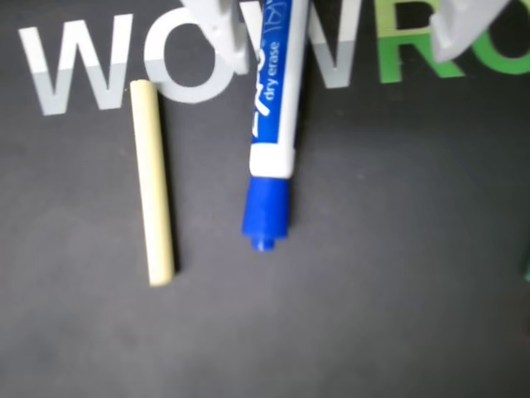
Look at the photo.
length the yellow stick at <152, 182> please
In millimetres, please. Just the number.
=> 79
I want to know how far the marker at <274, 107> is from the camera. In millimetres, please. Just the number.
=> 102
